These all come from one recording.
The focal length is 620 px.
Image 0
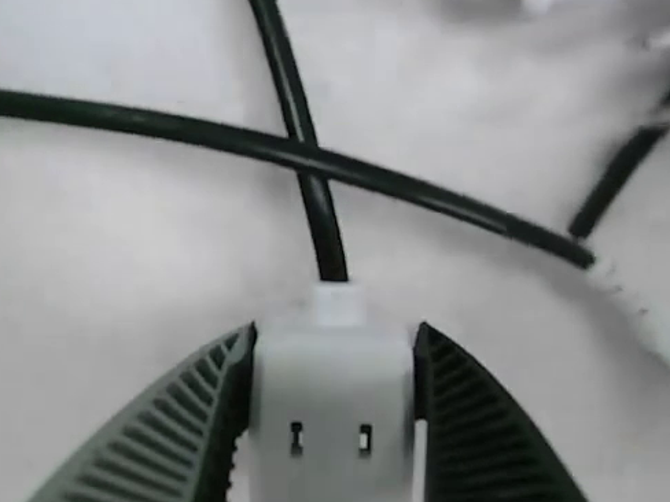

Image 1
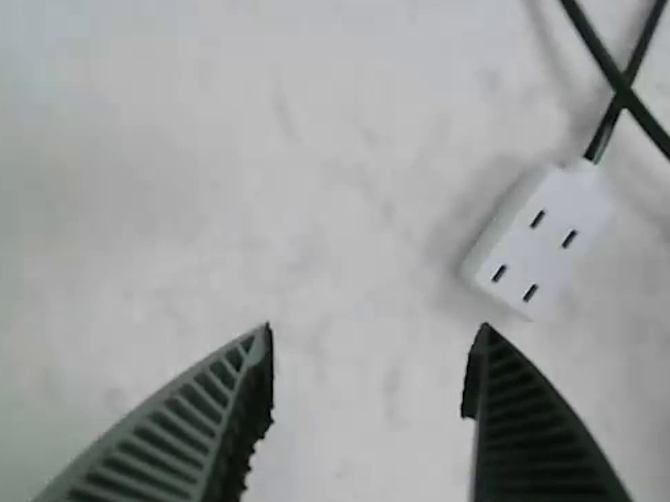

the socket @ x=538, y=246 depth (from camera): 0.210 m
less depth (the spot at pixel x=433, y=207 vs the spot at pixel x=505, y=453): The spot at pixel x=505, y=453
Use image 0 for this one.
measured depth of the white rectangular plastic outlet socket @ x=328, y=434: 0.105 m
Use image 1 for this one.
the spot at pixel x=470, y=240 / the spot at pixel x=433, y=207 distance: 0.017 m
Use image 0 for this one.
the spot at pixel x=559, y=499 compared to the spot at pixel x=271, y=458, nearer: The spot at pixel x=559, y=499
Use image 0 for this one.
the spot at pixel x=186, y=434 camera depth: 0.092 m
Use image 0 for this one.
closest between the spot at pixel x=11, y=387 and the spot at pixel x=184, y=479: The spot at pixel x=184, y=479
